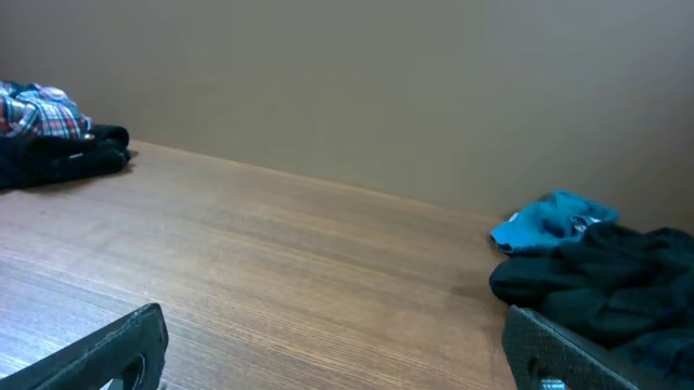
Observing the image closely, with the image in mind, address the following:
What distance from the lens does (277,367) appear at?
0.962ft

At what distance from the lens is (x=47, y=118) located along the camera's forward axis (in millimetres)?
514

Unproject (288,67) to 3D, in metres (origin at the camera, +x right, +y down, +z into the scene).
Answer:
(-0.093, -0.217, 0.601)

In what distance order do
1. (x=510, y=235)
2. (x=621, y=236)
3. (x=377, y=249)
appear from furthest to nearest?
1. (x=510, y=235)
2. (x=377, y=249)
3. (x=621, y=236)

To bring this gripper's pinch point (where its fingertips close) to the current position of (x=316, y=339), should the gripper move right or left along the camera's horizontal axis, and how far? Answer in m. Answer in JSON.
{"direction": "left", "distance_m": 0.025}

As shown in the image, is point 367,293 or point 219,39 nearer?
point 367,293

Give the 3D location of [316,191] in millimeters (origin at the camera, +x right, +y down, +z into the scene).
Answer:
(-47, -5, 614)

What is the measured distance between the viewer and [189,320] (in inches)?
12.91

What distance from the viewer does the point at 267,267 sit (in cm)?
41.3

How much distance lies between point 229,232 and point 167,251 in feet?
0.261

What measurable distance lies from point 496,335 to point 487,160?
1.007 feet

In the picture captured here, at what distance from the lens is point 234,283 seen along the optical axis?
379 millimetres

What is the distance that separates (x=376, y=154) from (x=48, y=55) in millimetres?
710

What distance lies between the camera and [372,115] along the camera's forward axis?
59.5cm

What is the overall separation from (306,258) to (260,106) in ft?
1.090

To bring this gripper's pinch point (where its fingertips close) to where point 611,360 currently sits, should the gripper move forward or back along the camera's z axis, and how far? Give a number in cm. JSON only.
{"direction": "back", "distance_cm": 3.0}

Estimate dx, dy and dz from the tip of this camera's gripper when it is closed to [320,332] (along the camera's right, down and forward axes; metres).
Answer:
(-0.022, 0.096, 0.238)

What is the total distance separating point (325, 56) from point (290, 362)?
463 millimetres

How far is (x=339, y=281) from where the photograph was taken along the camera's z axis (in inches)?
15.85

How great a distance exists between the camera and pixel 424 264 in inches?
17.71

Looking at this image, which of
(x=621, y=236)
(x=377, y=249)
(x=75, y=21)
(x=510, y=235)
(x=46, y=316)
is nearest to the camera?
(x=46, y=316)

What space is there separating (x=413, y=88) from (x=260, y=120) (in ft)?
0.927

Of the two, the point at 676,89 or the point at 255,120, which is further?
the point at 255,120

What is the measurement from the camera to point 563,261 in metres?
0.369

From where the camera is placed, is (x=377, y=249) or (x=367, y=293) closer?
(x=367, y=293)

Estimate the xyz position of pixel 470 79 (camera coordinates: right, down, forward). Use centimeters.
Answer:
(19.3, -17.5, 53.5)

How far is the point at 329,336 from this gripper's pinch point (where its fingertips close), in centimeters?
25.4
